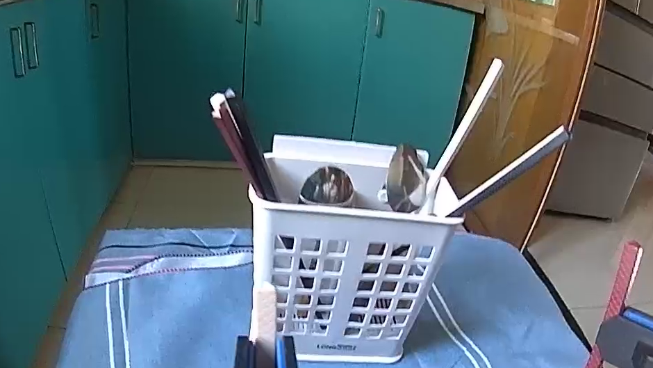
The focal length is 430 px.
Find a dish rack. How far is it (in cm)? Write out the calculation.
Pixel: (353, 273)
Edge pixels: (253, 244), (441, 261)
Span in the image = √((441 - 253)² + (261 - 244)²) = 189 px
Real span ≈ 13.5 cm
Distance from the camera = focal length · real span / span in the image = 430 · 13.5 / 189 = 30.7 cm
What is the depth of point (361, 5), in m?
1.308
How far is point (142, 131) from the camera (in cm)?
156.9
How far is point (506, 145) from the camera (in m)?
1.243
